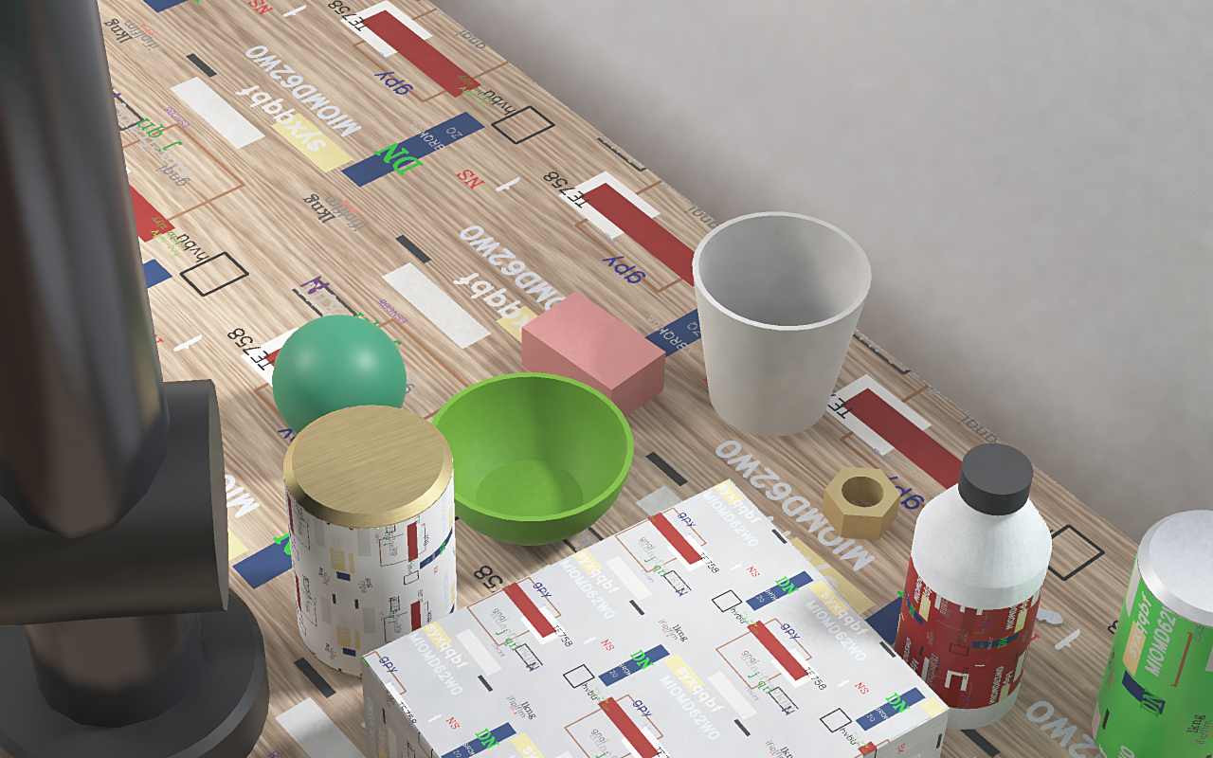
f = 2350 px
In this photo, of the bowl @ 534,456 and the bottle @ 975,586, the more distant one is the bowl.
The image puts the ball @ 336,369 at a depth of 114 centimeters.
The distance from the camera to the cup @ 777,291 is 121 centimeters.
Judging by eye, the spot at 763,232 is 119 centimeters from the camera.
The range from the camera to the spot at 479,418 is 117 centimeters.
